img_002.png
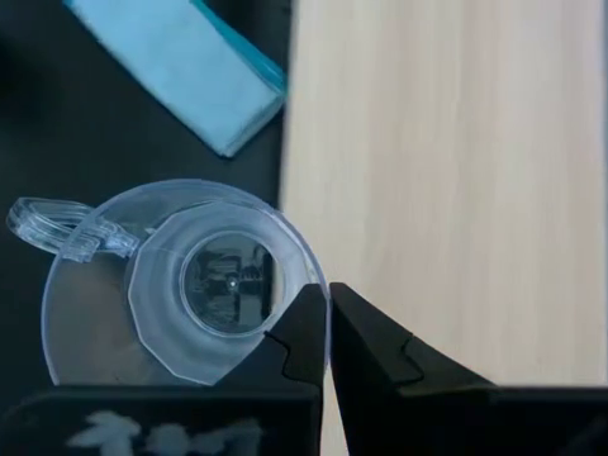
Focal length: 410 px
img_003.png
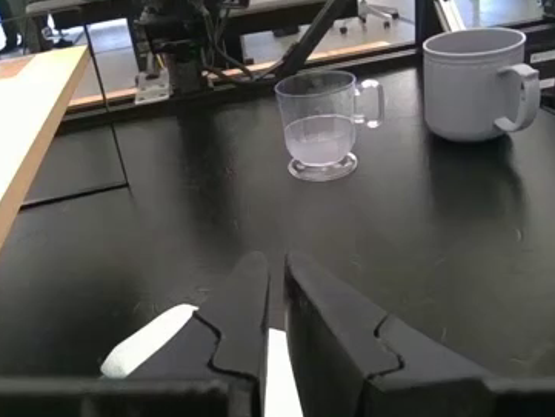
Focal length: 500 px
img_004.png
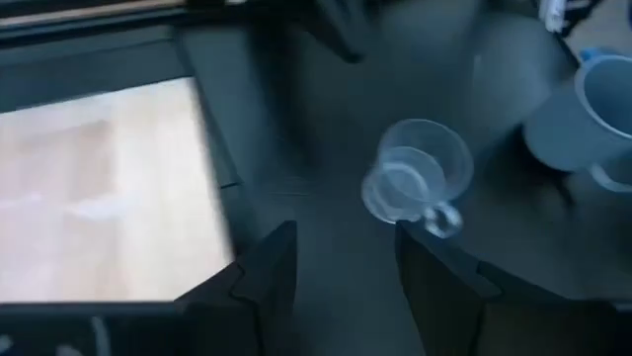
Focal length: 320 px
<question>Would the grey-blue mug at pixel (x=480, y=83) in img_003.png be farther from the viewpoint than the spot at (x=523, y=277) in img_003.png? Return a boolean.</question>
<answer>True</answer>
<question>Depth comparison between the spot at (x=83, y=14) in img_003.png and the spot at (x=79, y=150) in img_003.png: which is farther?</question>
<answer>The spot at (x=83, y=14) in img_003.png</answer>
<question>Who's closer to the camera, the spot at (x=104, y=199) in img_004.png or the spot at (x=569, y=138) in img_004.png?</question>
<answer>The spot at (x=104, y=199) in img_004.png</answer>
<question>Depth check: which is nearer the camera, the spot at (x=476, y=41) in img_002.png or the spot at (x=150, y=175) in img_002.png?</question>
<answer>The spot at (x=476, y=41) in img_002.png</answer>
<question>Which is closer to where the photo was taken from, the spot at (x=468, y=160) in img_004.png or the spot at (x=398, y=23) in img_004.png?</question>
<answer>The spot at (x=468, y=160) in img_004.png</answer>
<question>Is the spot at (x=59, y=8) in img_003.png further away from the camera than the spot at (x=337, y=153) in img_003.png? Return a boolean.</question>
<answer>True</answer>
